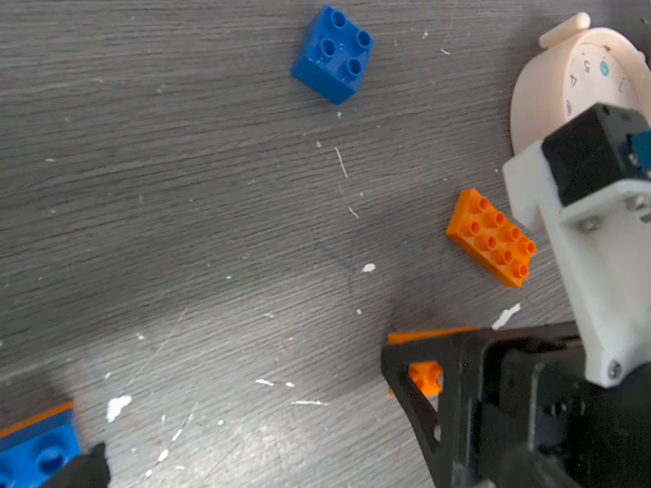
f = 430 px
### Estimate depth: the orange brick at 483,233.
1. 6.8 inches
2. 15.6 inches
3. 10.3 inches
3. 10.3 inches

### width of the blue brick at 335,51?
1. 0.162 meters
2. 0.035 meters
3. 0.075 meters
2. 0.035 meters

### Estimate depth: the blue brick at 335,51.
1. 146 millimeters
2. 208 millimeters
2. 208 millimeters

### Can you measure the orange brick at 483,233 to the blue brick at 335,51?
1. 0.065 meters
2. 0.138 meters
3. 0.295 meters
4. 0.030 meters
2. 0.138 meters

